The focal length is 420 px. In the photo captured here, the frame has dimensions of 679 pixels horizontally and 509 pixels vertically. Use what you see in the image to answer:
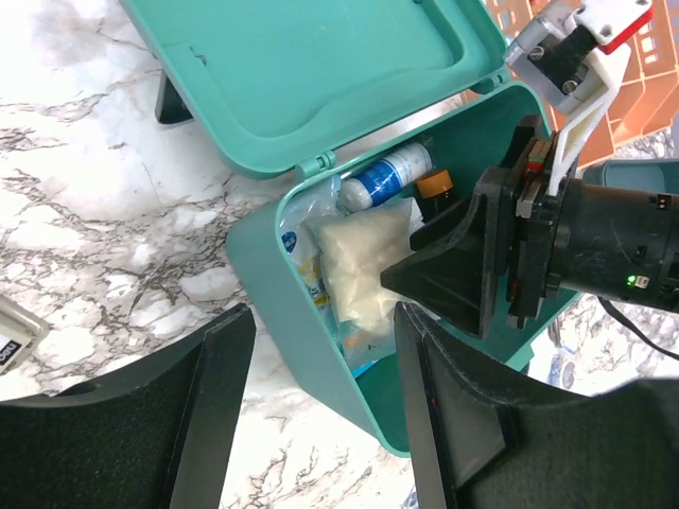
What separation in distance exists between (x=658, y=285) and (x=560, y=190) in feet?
0.20

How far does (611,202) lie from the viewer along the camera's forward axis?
0.20 meters

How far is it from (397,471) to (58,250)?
31.4 cm

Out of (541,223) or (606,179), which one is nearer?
(541,223)

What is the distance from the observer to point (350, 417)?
24.1 centimetres

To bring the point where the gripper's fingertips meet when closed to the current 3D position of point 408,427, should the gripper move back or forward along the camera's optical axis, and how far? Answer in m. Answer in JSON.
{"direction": "back", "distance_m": 0.027}

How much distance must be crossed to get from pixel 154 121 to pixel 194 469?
0.25 metres

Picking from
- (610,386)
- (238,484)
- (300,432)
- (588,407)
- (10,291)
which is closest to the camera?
(588,407)

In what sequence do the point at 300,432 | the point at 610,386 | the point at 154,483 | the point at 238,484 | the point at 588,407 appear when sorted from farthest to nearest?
the point at 610,386
the point at 300,432
the point at 238,484
the point at 154,483
the point at 588,407

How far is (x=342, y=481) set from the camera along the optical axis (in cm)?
33.8

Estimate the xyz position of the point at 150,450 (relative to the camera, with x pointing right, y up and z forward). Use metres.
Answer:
(-0.032, -0.031, 0.068)

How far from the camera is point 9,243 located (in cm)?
23.9

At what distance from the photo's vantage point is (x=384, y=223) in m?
0.30

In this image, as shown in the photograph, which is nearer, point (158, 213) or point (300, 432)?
point (158, 213)

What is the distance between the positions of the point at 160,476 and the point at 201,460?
21 millimetres

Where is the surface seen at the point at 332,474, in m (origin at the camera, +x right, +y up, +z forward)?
(-0.009, -0.174, 0.335)

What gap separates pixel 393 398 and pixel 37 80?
11.62 inches

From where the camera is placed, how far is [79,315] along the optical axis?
254 millimetres

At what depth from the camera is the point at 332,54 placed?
25.2 cm

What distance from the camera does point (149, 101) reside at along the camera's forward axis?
0.910 ft

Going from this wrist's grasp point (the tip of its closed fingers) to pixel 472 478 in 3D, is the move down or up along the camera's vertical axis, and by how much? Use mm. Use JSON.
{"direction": "down", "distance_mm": 16}

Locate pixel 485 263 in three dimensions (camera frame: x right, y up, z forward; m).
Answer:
(0.072, -0.002, 0.211)

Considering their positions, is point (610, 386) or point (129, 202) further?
point (610, 386)

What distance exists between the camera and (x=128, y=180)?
0.27 m

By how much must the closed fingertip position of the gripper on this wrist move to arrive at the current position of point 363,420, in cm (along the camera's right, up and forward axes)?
(1.8, -6.6, 7.0)

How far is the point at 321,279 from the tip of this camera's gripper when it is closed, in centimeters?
14.8

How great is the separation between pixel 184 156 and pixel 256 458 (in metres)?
0.22
